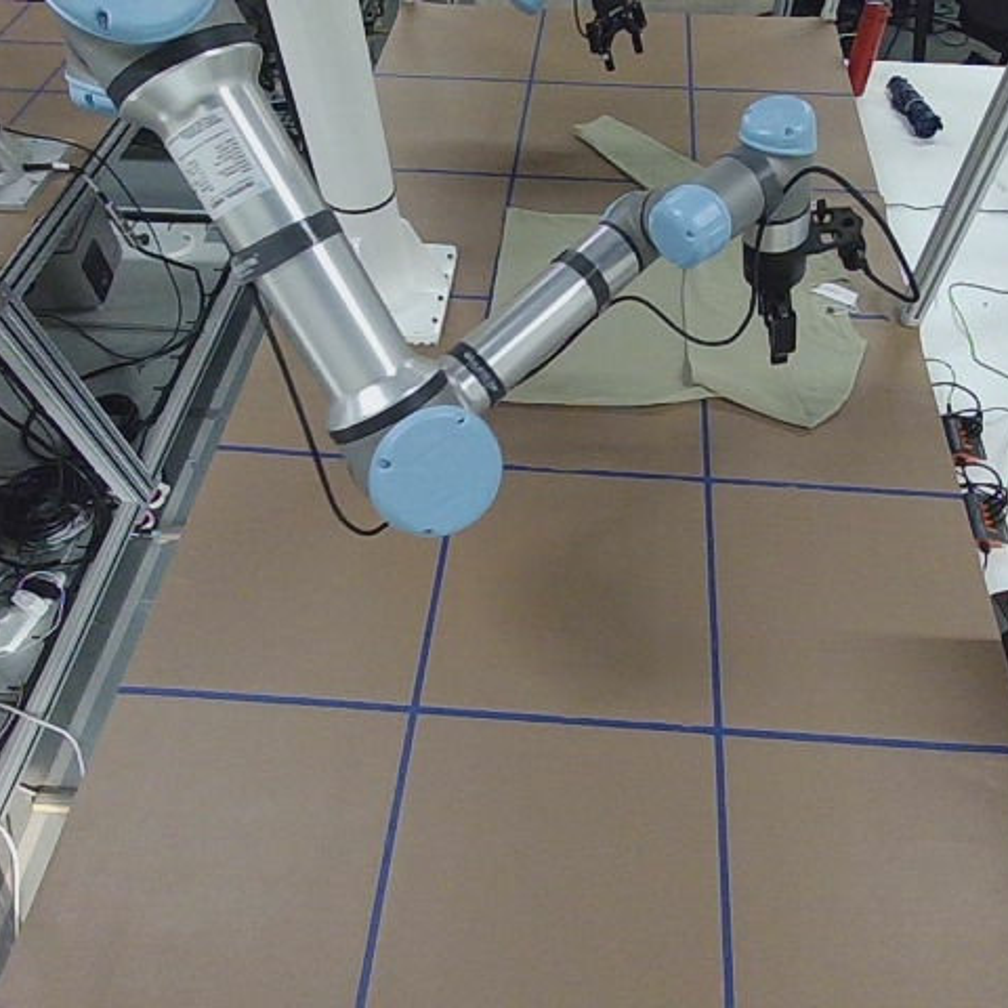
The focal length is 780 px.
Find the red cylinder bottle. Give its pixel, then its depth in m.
(870, 32), 1.971 m
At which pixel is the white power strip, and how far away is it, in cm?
(26, 610), 184.3 cm
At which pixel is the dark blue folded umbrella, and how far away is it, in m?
(920, 112), 1.995 m
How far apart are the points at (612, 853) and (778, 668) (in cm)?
33.0
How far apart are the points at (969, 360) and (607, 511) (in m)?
0.86
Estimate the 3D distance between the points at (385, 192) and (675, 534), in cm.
72.6
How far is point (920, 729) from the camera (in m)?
1.01
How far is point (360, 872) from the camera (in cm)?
90.9
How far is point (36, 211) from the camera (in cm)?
166.8
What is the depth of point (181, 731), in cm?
100.5
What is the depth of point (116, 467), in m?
1.99
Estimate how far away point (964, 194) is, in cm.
121.4
